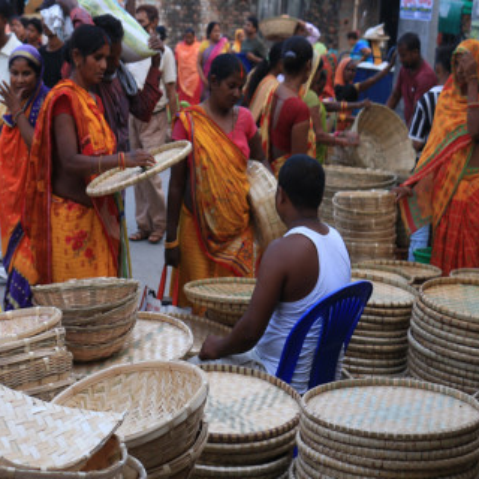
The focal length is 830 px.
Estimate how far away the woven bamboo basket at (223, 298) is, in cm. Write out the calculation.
Edge pixels: (183, 292), (251, 295)
Real size ~ 30.1 cm
Size in pixels = sqrt((251 - 183)**2 + (295 - 292)**2) = 68 px
Depth = focal length * real size / size in pixels = 830 * 30.1 / 68 = 367.4 cm
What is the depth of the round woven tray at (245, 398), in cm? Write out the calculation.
Edge pixels: (205, 407), (300, 408)
Real size ~ 29.4 cm
Size in pixels = sqrt((300 - 205)**2 + (408 - 407)**2) = 95 px
Depth = focal length * real size / size in pixels = 830 * 29.4 / 95 = 256.9 cm
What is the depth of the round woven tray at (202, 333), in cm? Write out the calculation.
Edge pixels: (170, 313), (230, 330)
Real size ~ 26.9 cm
Size in pixels = sqrt((230 - 170)**2 + (330 - 313)**2) = 62 px
Depth = focal length * real size / size in pixels = 830 * 26.9 / 62 = 360.1 cm
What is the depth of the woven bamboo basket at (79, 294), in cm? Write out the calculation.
Edge pixels: (32, 298), (140, 289)
Real size ~ 39.4 cm
Size in pixels = sqrt((140 - 32)**2 + (298 - 289)**2) = 108 px
Depth = focal length * real size / size in pixels = 830 * 39.4 / 108 = 302.8 cm
